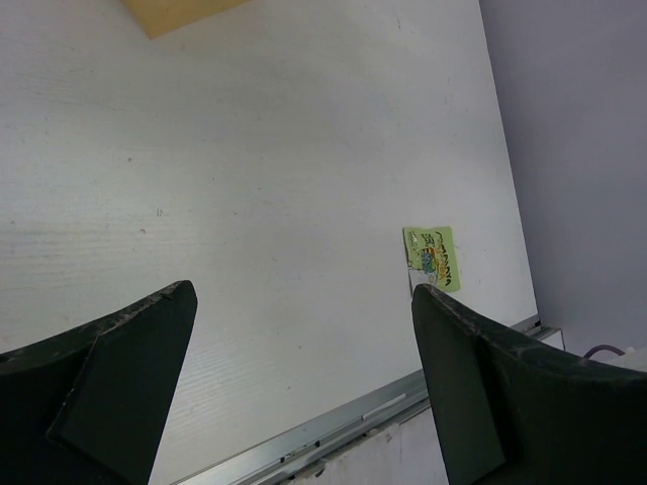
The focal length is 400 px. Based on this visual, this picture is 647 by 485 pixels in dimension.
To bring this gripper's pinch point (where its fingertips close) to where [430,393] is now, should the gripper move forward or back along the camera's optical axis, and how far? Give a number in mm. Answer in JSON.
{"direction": "back", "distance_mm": 22}

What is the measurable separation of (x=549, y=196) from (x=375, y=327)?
504mm

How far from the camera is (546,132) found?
2.392 feet

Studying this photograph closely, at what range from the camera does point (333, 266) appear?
0.418 m

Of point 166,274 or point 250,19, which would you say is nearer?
point 166,274

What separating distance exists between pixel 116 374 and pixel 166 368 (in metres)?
0.031

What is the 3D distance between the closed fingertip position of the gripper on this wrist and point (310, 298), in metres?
0.246

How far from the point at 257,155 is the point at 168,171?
0.089 m

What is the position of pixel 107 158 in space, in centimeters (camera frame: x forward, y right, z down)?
(29.2, -15.4, -6.5)

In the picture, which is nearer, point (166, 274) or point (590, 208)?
point (166, 274)

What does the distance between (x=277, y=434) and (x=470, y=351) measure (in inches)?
11.91

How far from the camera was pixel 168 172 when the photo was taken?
32.0cm

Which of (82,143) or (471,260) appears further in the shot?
(471,260)

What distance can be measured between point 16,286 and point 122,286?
6.2cm

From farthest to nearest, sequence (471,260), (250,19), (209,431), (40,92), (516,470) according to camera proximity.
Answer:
(471,260) > (250,19) > (209,431) > (40,92) > (516,470)

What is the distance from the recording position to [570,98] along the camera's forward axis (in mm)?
696

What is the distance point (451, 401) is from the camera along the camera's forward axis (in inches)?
4.17

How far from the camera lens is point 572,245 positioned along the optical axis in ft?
2.345

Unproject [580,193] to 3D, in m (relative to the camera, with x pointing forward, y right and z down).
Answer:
(0.698, 0.471, -0.094)

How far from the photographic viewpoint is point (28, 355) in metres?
0.079

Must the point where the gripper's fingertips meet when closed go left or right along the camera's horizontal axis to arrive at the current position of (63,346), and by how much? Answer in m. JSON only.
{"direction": "left", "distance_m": 0.050}

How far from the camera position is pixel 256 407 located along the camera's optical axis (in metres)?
0.340

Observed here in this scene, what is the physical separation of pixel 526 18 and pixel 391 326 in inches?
26.20

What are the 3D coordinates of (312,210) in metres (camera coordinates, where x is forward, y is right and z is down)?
(0.411, -0.003, -0.037)

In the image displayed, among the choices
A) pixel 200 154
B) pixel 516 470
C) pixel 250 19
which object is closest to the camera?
pixel 516 470

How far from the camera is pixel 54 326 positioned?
0.255m

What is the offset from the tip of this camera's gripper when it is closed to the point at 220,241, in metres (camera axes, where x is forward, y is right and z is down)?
(0.191, -0.076, -0.021)
